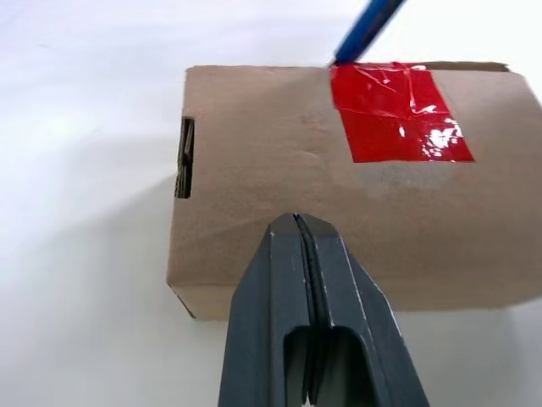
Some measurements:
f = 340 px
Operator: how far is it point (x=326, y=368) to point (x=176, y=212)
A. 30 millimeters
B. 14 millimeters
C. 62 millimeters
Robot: C. 62 millimeters
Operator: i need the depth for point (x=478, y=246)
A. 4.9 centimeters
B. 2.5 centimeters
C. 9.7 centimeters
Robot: C. 9.7 centimeters
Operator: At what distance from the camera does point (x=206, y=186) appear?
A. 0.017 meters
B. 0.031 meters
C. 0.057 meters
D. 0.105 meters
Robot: D. 0.105 meters
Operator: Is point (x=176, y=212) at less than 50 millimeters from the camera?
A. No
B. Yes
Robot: A. No
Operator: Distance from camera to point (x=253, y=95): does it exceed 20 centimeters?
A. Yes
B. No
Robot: B. No
